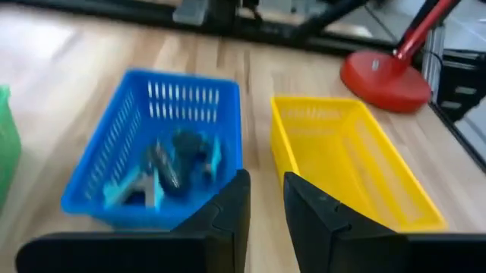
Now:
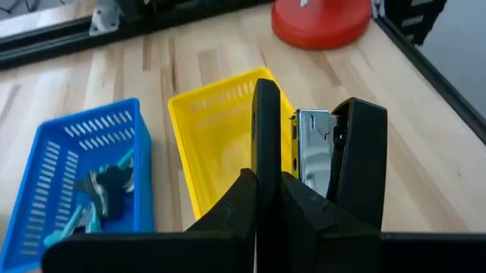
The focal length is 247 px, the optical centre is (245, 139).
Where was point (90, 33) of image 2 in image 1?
[172, 16]
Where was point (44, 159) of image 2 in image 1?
[120, 107]
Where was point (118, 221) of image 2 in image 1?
[178, 200]
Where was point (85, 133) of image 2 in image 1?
[164, 97]
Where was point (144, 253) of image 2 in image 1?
on the gripper
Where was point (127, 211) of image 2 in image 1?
[191, 193]
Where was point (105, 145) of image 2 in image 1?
[174, 119]
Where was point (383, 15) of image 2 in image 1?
[435, 102]
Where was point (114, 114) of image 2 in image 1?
[204, 89]
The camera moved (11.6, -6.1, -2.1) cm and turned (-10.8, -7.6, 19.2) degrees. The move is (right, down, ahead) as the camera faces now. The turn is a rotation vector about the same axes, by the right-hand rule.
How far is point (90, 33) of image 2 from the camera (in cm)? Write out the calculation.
In image 1: (172, 16)
Lens distortion: small
Without the rotation = (172, 16) rotated by (10.8, 7.6, -19.2) degrees = (154, -12)
Parallax in x = 154 - 90 = 64 px
Pixels from centre = 154 - 245 = -91 px
Depth = (focal length * move right - pixels from centre * move ahead) / parallax = (247 * 11.6 - (-91) * (-2.1)) / 64 = (2865.2 - 191.1) / 64 = 2674.1 / 64 = 41.8 cm
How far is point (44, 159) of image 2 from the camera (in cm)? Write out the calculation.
In image 1: (120, 107)
Lens distortion: small
Without the rotation = (120, 107) rotated by (10.8, 7.6, -19.2) degrees = (145, 99)
Parallax in x = 145 - 44 = 101 px
Pixels from centre = 145 - 245 = -100 px
Depth = (focal length * move right - pixels from centre * move ahead) / parallax = (247 * 11.6 - (-100) * (-2.1)) / 101 = (2865.2 - 210) / 101 = 2655.2 / 101 = 26.3 cm
